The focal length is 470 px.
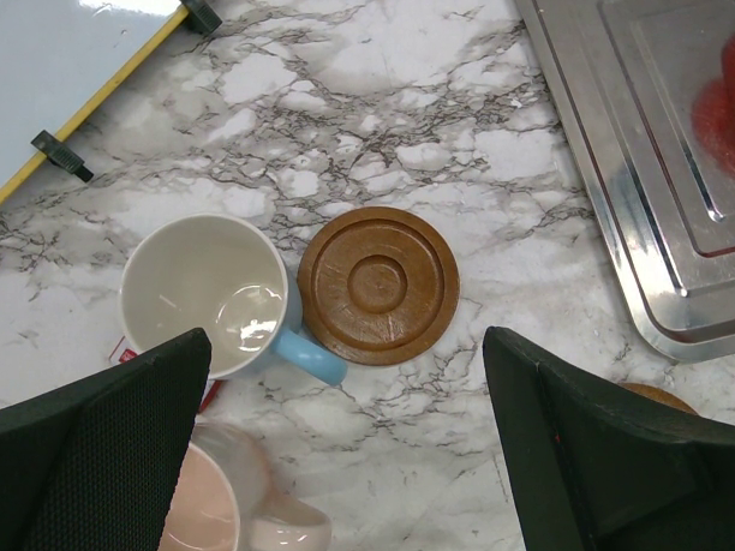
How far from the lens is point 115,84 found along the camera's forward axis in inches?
13.36

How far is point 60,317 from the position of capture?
1.080 ft

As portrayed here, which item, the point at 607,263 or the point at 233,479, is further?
the point at 607,263

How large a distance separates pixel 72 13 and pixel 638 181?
415mm

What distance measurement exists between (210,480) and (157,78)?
0.302m

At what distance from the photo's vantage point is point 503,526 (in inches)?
11.47

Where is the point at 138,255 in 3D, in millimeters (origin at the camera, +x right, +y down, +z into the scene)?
(-112, -10, 229)

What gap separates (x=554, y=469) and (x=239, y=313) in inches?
10.25

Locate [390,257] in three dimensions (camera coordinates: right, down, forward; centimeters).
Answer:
(1.6, -1.2, 32.4)

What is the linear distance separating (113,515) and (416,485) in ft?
0.780

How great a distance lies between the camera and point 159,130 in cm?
35.9

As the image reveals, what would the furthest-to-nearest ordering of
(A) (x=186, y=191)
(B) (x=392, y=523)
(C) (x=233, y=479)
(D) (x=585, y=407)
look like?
(A) (x=186, y=191), (B) (x=392, y=523), (C) (x=233, y=479), (D) (x=585, y=407)

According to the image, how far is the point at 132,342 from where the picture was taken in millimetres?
219

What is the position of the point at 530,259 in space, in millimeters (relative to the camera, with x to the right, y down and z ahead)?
(114, -11, 328)

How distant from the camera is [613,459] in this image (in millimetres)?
72

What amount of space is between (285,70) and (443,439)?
0.975 ft

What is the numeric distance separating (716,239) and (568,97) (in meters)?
0.146

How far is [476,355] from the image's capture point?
315 mm

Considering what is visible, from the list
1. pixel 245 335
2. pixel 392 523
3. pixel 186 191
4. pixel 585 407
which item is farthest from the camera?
pixel 186 191

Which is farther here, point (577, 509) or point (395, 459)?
point (395, 459)

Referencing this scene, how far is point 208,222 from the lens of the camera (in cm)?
23.7

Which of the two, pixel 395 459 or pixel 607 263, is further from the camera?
pixel 607 263

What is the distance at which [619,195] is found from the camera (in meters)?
0.335
